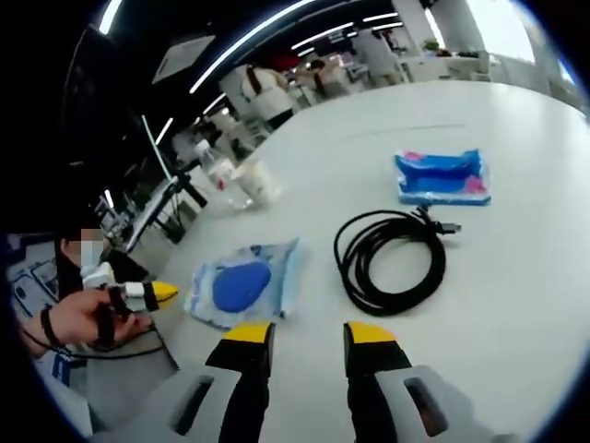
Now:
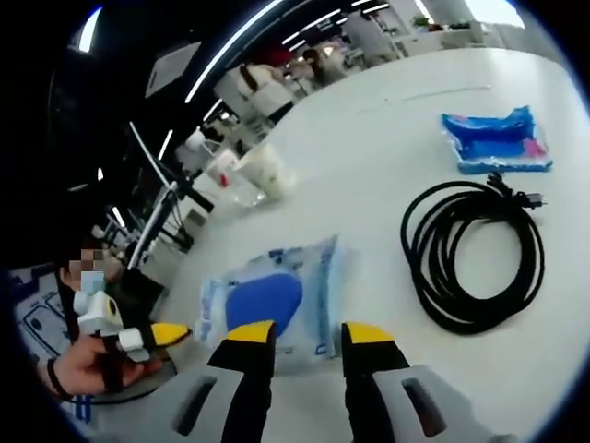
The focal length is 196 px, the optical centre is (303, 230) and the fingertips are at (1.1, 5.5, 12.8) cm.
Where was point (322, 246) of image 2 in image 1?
[288, 245]
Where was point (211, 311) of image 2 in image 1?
[200, 288]
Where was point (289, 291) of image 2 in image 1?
[261, 275]
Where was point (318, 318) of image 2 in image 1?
[278, 295]
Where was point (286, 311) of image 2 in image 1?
[256, 289]
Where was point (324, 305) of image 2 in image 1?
[282, 285]
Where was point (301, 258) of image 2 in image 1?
[273, 252]
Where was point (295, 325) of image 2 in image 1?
[262, 299]
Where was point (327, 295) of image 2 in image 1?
[285, 279]
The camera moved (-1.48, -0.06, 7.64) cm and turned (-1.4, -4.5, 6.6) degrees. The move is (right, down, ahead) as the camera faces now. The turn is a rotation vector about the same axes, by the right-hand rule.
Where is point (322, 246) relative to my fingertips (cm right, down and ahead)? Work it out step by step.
Same point in image 1: (288, 245)
Lens distortion: small
Corrected for the turn = (288, 245) rotated by (1.4, 4.5, -6.6) degrees = (305, 241)
Parallax in x = 305 - 322 = -17 px
Pixels from centre = 305 - 303 = 2 px
Depth = (focal length · move right - pixels from centre · move ahead) / parallax = (196 · (-1.48) - 2 · 7.64) / (-17) = (-290.08 - 15.28) / (-17) = -305.36 / (-17) = 18.0 cm
Right of the camera = (x - centre x) · depth / focal length = (322 - 303) · 18.0 / 196 = 1.7 cm
Down from the camera = (y - centre y) · depth / focal length = (246 - 230) · 18.0 / 196 = 1.5 cm
Offset = (right, down, depth) - fingertips = (1.7, 1.5, 18.0) - (1.1, 5.5, 12.8) = (0.6, -4.0, 5.2) cm
Would the fingertips close on that exact spot? no
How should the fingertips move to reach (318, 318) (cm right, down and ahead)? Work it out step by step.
Same point in image 1: (278, 295)
Lens distortion: too large to triangulate
Depth ≈ 13.6 cm
Right of the camera ≈ 1.1 cm
Down from the camera ≈ 6.6 cm
Offset = (right, down, depth) - fingertips = (1.1, 6.6, 13.6) - (1.1, 5.5, 12.8) = (0.0, 1.1, 0.8) cm
Would the fingertips close on that exact spot? maybe
